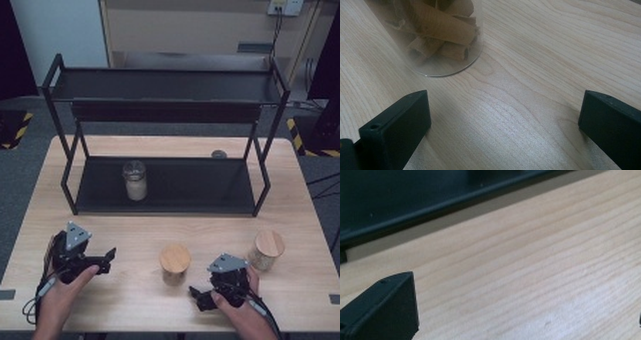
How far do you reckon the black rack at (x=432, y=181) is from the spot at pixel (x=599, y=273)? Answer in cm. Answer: 16.0
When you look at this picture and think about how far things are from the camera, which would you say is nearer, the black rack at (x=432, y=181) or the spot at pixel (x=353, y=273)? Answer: spot at pixel (x=353, y=273)
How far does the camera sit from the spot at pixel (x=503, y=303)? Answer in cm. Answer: 16.7
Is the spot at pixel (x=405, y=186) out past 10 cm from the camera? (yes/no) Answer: Yes
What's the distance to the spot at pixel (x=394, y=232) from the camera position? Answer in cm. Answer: 20.9
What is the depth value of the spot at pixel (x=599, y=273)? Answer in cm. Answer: 17.7
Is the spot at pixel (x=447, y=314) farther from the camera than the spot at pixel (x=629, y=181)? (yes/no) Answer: No
